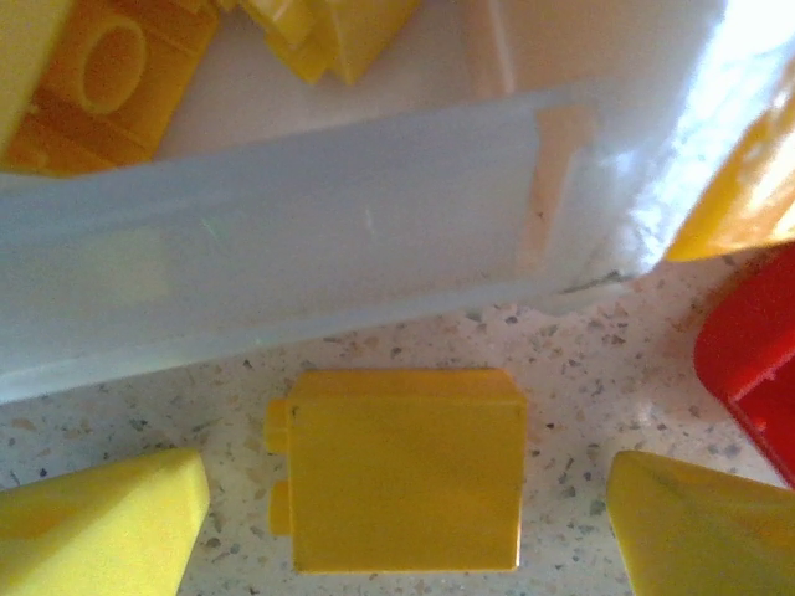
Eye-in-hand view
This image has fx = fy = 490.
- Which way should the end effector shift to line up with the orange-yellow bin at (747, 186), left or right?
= right
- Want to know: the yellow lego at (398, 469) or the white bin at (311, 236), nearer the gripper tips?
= yellow lego
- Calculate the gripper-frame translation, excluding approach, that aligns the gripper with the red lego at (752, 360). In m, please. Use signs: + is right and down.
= [+0.054, -0.031]
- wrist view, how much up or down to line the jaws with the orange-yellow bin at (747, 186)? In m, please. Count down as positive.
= -0.062
